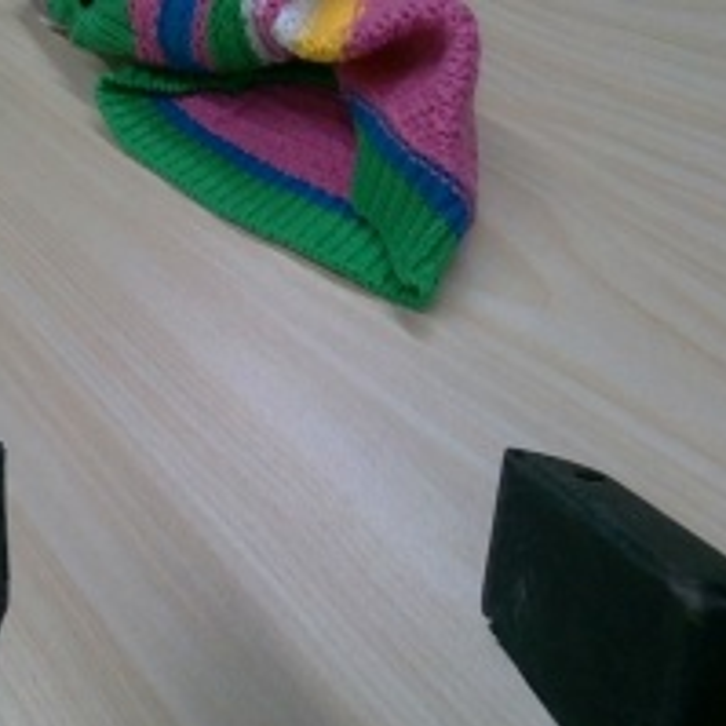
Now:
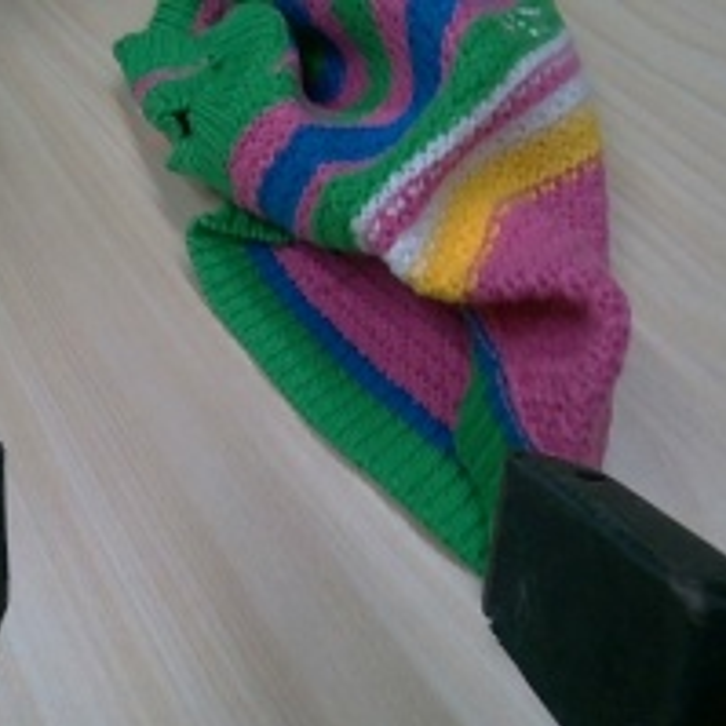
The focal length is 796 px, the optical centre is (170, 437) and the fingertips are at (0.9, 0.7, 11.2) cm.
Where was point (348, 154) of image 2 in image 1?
out of view
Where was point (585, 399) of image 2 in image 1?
[452, 94]
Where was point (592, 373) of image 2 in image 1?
[455, 73]
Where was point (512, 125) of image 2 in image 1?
out of view
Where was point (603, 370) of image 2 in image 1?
[463, 68]
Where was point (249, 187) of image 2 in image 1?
[150, 21]
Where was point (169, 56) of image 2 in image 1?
out of view
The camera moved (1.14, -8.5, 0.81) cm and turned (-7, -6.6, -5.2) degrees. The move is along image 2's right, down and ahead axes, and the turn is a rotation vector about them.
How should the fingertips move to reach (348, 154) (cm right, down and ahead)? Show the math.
Match in image 1: out of view, so can't triangulate
Estimated depth ≈ 19.0 cm
Right of the camera = (x - centre x) * depth / focal length = (348 - 170) * 19.0 / 796 = 4.2 cm
Down from the camera = (y - centre y) * depth / focal length = (154 - 437) * 19.0 / 796 = -6.8 cm
Offset = (right, down, depth) - fingertips = (4.2, -6.8, 19.0) - (0.9, 0.7, 11.2) = (3.3, -7.5, 7.8) cm
Is that point where the fingertips would close? no
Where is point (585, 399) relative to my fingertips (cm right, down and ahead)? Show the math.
Match in image 1: (452, 94)
Lens distortion: small
Corrected for the turn = (452, 94) rotated by (7, 6.6, 5.2) degrees = (621, -16)
Disparity in y = -16 - 399 = -415 px
Pixels from centre = -16 - 437 = -453 px
Depth = (focal length * move down - pixels from centre * move ahead) / disparity = (796 * (-8.5) - (-453) * 0.81) / (-415) = (-6766 - (-366.93)) / (-415) = -6399.07 / (-415) = 15.4 cm
Right of the camera = (x - centre x) * depth / focal length = (585 - 170) * 15.4 / 796 = 8.0 cm
Down from the camera = (y - centre y) * depth / focal length = (399 - 437) * 15.4 / 796 = -0.7 cm
Offset = (right, down, depth) - fingertips = (8.0, -0.7, 15.4) - (0.9, 0.7, 11.2) = (7.1, -1.4, 4.2) cm
Is that point where the fingertips would close? no
